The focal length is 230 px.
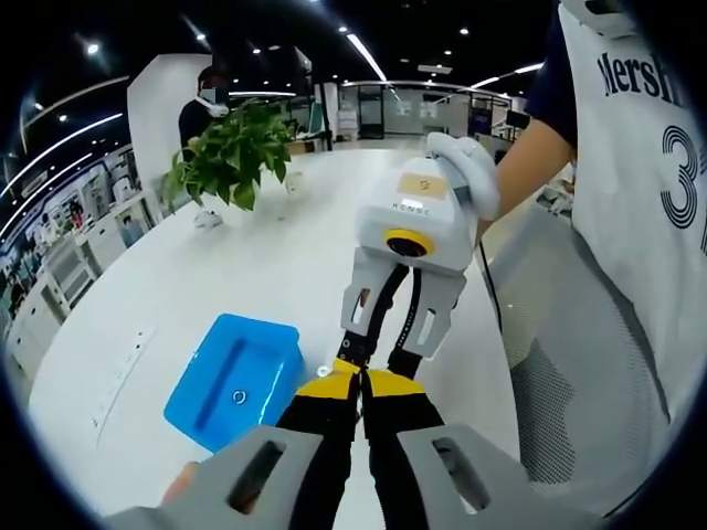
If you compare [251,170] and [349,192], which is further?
[349,192]

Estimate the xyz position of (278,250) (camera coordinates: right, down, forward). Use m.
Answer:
(-0.173, -0.034, 0.492)

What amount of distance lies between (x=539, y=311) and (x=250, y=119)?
738mm

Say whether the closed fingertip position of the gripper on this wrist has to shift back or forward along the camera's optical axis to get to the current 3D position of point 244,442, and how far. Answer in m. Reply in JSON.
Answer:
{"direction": "back", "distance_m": 0.071}

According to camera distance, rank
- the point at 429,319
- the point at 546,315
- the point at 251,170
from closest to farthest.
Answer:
1. the point at 429,319
2. the point at 546,315
3. the point at 251,170

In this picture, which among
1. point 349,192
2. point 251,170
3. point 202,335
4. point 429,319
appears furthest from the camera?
point 349,192

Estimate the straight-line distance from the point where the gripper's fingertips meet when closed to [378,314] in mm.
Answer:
59

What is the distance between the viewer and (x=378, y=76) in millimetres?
4521

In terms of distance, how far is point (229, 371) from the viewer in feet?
0.822

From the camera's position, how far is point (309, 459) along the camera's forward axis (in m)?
0.042

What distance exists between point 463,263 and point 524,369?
24.7 cm

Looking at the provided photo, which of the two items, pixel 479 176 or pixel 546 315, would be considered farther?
pixel 546 315

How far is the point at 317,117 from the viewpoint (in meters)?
1.467

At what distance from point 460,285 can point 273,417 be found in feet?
0.700

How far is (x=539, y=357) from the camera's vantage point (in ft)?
0.742

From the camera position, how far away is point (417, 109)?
4.993 metres

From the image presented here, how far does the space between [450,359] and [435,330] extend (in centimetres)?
14.5

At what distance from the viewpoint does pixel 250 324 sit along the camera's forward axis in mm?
265

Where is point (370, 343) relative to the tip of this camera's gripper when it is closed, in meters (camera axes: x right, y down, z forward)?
(0.006, -0.001, 0.047)

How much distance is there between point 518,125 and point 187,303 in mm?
5262

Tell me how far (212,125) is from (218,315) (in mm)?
517

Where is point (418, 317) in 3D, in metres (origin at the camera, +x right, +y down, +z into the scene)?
(0.042, 0.036, 0.155)

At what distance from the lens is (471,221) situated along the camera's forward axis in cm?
12.2

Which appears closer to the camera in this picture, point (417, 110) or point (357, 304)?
point (357, 304)

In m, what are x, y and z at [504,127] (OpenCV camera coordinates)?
(3.291, -3.094, 3.763)

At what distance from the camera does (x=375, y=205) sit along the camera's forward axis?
11.3 cm

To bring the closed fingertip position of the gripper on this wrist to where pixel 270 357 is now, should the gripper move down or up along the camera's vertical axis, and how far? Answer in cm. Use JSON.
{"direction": "down", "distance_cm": 6.2}
